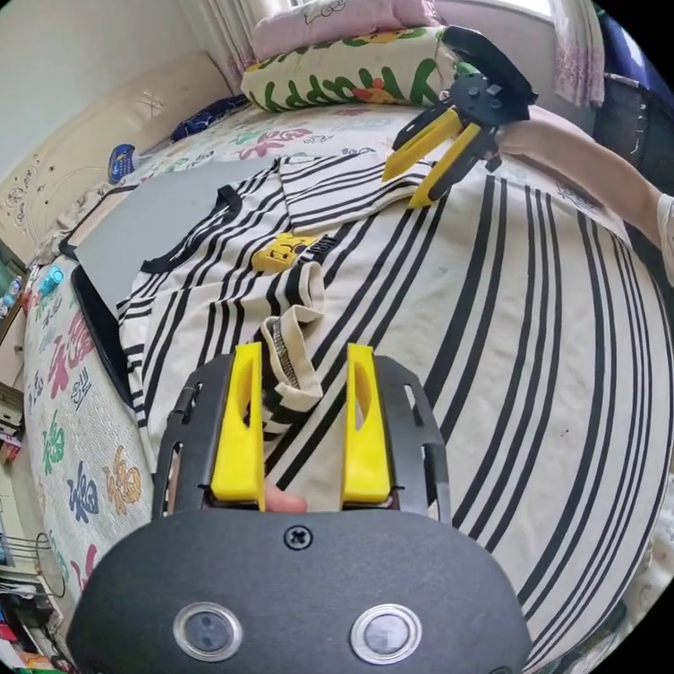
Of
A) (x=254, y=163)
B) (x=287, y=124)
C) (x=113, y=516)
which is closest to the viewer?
(x=113, y=516)

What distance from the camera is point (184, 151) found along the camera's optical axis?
1160mm

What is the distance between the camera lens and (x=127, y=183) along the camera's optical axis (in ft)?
3.86

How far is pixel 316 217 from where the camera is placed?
433 millimetres

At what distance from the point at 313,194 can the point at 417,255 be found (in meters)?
0.28

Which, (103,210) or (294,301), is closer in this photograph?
(294,301)

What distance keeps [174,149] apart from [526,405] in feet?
7.56

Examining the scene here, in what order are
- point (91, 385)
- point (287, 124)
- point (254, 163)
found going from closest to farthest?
point (91, 385)
point (254, 163)
point (287, 124)

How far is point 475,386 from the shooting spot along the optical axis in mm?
248

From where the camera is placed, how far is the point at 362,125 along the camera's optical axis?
74.5 centimetres

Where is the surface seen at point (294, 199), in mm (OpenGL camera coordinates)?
(-83, 294, -484)

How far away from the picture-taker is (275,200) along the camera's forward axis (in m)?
0.50

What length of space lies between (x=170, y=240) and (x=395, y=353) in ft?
1.98

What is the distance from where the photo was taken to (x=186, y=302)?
38.2 cm

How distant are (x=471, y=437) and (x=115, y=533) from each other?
501 millimetres

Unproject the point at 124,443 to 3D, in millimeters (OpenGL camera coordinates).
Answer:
(-317, -164, -272)

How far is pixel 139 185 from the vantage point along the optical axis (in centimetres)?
103.9

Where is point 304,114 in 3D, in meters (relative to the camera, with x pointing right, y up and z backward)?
(-0.133, 1.192, -1.027)

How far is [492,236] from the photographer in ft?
1.14

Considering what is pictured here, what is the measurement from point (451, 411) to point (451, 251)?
0.23 m

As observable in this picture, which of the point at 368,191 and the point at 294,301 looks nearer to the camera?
the point at 294,301

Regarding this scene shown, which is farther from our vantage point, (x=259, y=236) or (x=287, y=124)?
(x=287, y=124)

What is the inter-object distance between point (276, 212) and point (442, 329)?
1.291 ft
